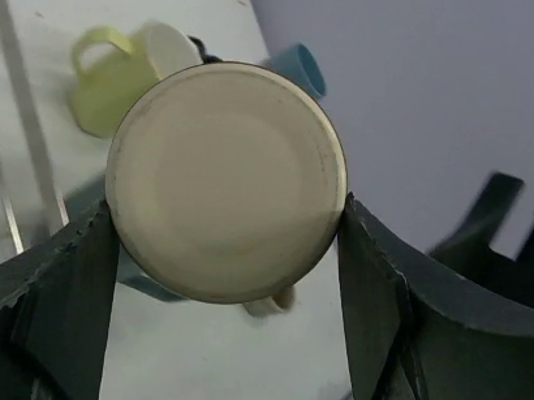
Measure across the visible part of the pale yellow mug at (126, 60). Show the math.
Physical size ≈ 11.8 cm
Edges: (70, 106), (169, 26)
Apparent size = √((169 − 70)² + (106 − 26)²) = 127 px
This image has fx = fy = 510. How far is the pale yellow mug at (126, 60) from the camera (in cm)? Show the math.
Depth = focal length × physical size / apparent size = 510 × 11.8 / 127 = 47.4 cm
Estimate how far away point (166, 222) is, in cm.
13.3
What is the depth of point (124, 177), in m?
0.132
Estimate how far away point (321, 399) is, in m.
0.650
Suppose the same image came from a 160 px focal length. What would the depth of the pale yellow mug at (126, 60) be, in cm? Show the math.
Depth = focal length × physical size / apparent size = 160 × 11.8 / 127 = 14.9 cm
